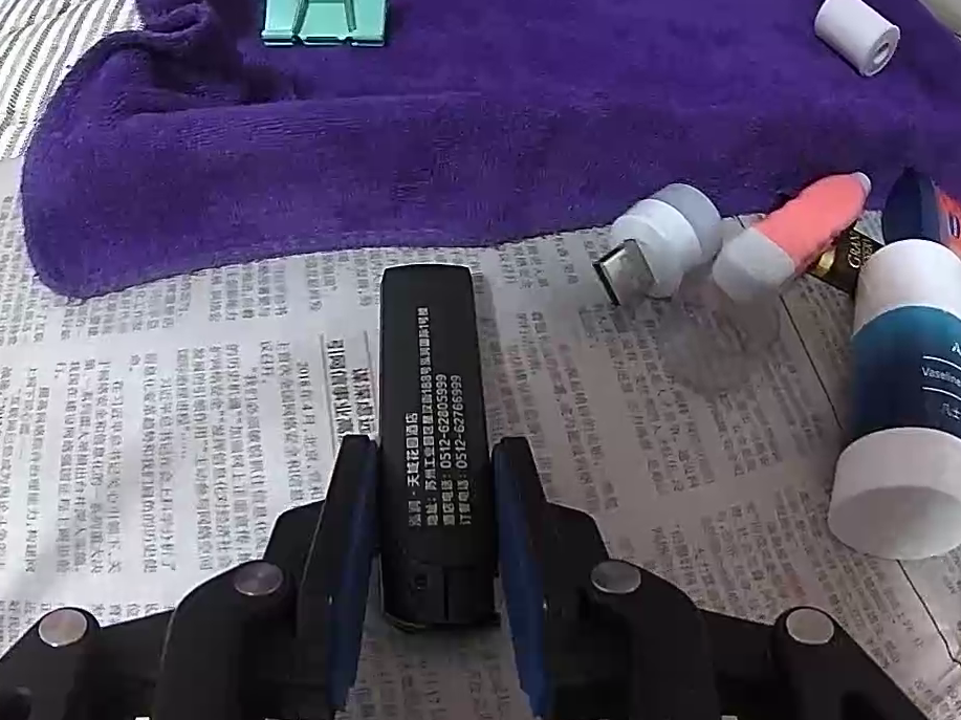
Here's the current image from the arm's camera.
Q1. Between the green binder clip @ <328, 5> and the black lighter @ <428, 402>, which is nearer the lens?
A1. black lighter

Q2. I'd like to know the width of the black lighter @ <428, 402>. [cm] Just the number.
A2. 2.0

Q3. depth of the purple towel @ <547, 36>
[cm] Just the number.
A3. 21.5

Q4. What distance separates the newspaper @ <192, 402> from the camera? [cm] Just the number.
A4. 13.3

